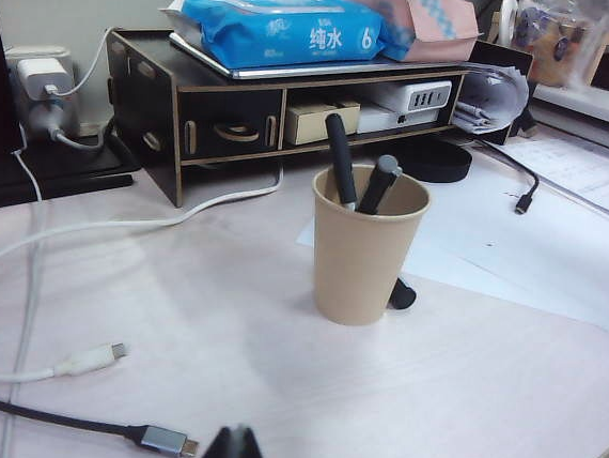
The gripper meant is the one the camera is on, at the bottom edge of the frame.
What's the along-axis gap between the gripper tips and the crinkled blue wet-wipe pack @ (277, 28)? Give it in cm.
Answer: 40
End effector frame, image vertical: up or down toward the crinkled blue wet-wipe pack @ (277, 28)?
Answer: up
